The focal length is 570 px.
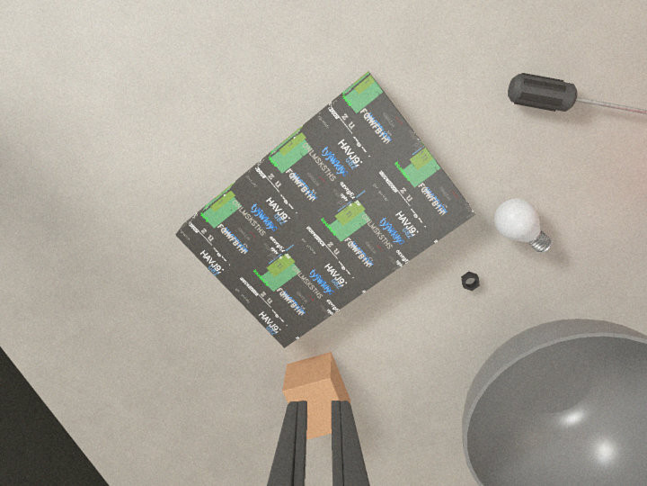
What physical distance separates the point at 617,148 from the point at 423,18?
0.17m

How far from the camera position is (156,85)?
0.41 m

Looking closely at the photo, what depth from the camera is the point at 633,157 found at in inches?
16.45

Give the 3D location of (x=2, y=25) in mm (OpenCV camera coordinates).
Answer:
(-225, -152, 399)

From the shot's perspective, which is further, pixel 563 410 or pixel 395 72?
pixel 563 410

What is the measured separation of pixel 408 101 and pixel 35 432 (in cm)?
51.7

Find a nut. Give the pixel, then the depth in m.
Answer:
(474, 283), 0.458 m

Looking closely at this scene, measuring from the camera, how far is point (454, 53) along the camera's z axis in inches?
15.56

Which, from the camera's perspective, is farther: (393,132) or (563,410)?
(563,410)

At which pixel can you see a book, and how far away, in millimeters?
(326,213), 418 millimeters

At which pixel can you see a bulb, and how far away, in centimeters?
(521, 224), 40.8 centimeters

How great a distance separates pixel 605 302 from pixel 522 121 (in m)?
0.17

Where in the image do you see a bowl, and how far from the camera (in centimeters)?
[561,408], 49.9 centimeters

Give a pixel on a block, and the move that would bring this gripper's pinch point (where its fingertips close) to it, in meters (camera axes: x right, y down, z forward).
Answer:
(315, 389), offset (-0.005, 0.081, 0.334)

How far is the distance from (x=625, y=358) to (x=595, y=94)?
0.21m

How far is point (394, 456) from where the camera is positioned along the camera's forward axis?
0.53m

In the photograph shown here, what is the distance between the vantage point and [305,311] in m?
0.45

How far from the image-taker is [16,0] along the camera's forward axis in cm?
39.2

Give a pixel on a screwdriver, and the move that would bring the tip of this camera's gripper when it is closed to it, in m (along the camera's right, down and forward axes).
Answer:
(552,94), offset (0.155, -0.136, 0.259)

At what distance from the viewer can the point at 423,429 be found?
0.52m

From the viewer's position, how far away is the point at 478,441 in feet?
1.55

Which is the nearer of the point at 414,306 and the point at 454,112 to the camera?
the point at 454,112

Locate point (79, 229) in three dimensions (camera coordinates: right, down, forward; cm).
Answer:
(-19.5, -1.0, 45.6)
